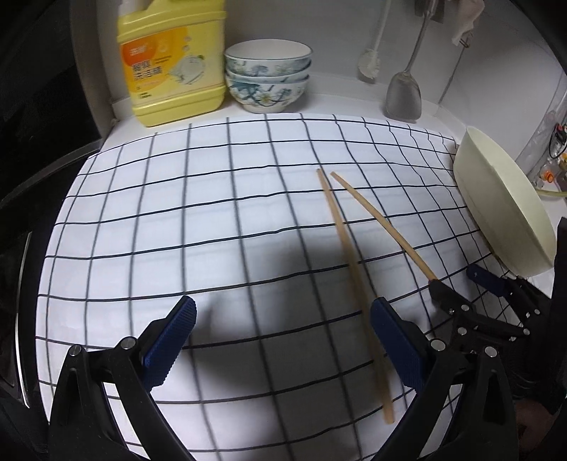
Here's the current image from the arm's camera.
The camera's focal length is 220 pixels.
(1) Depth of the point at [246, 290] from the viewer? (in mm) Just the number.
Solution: 147
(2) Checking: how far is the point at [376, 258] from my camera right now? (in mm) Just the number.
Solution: 172
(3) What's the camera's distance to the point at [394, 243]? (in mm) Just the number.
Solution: 182
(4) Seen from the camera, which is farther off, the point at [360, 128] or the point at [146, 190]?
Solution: point at [360, 128]
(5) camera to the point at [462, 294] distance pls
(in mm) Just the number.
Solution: 160
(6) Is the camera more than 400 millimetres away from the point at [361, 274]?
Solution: No.
